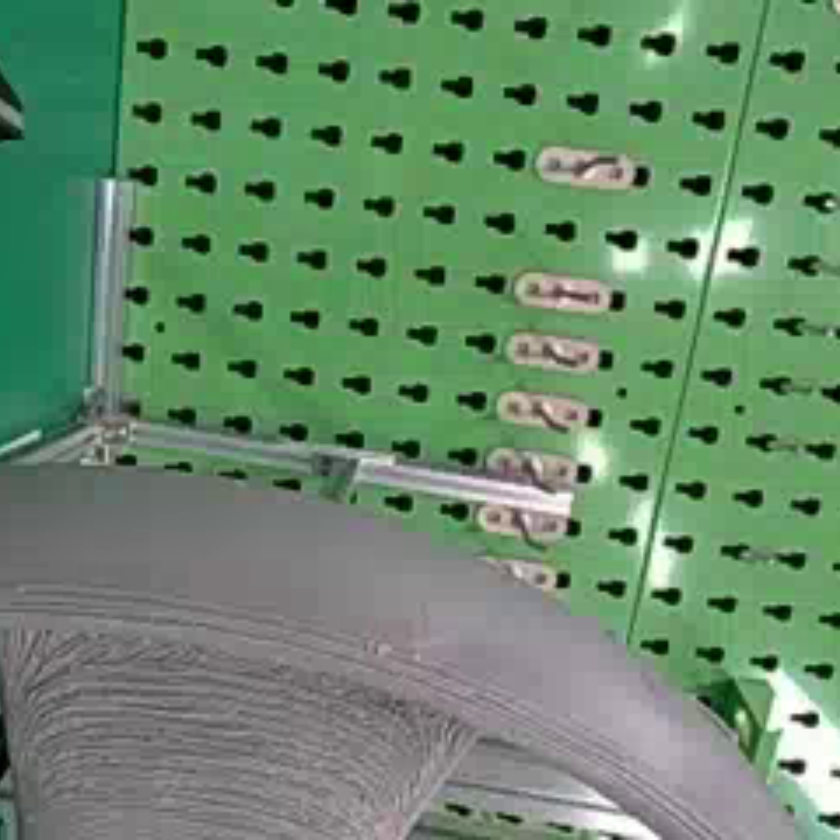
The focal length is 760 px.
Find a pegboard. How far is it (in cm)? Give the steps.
Location: (341, 124)
Edges: (140, 206), (695, 323)
Size in the image = sqrt((695 - 140)^2 + (323 - 206)^2) = 567 px
True size ≈ 47.1 cm
Distance from the camera = focal length * true size / size in the image = 760 * 47.1 / 567 = 63.1 cm
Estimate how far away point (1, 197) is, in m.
0.49
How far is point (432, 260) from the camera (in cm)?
62.4
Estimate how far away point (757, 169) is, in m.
0.59
